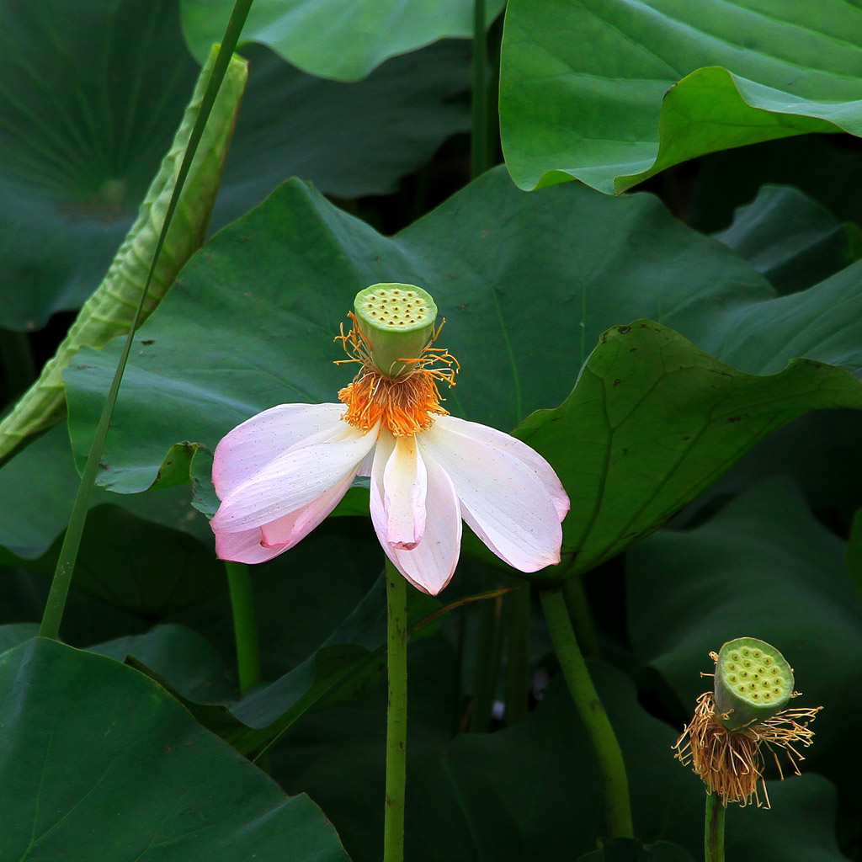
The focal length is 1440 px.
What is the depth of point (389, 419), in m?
0.636
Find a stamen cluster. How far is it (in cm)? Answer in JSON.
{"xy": [741, 750], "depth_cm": 64.0}
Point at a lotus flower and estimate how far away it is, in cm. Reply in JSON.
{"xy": [397, 466], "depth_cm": 61.9}
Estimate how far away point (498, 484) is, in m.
0.621
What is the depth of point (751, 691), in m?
0.619
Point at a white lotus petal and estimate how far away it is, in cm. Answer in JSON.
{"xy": [294, 480], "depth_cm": 60.6}
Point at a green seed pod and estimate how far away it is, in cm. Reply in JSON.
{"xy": [751, 683], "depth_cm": 62.2}
